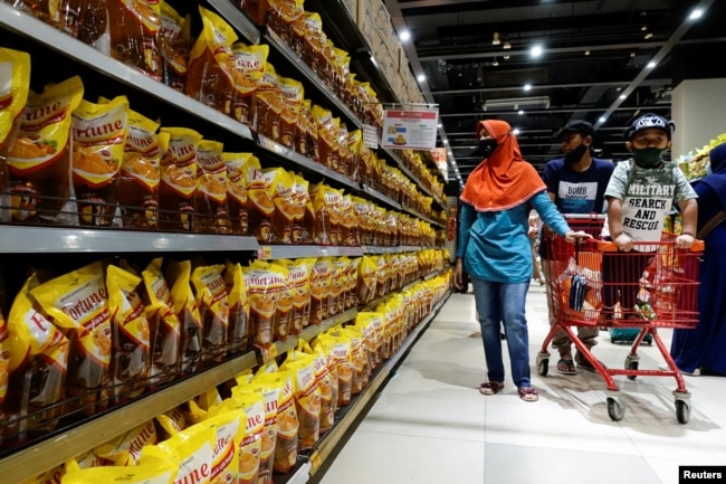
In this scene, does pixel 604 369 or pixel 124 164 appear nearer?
pixel 124 164

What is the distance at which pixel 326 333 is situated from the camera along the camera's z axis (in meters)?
2.26

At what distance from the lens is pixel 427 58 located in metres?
7.89

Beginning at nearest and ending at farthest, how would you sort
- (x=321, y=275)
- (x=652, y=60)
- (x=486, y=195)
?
(x=321, y=275), (x=486, y=195), (x=652, y=60)

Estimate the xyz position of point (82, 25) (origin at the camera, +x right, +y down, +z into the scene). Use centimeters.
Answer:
(-58, -44, 96)

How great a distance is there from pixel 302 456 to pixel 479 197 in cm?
188

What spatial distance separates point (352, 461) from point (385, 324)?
104cm

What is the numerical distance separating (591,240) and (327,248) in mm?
1404

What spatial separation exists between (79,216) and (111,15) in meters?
0.45

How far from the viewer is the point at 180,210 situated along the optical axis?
1.28 metres

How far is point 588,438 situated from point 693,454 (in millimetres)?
417

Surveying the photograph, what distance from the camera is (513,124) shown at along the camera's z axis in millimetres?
13344

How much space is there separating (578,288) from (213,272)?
1996mm

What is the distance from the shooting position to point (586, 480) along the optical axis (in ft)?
6.03

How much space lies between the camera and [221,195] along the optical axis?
4.73 ft

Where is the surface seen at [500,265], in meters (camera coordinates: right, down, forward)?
(0.82, 0.14, 2.77)

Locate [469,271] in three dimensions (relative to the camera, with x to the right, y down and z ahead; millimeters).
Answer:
(676, 184, 2961)

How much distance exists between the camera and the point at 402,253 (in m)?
4.29

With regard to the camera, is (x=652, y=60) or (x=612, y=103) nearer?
(x=652, y=60)

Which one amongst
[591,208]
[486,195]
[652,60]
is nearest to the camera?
[486,195]

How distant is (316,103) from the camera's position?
274 centimetres

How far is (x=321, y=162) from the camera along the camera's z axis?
235 centimetres

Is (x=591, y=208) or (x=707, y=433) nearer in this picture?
(x=707, y=433)
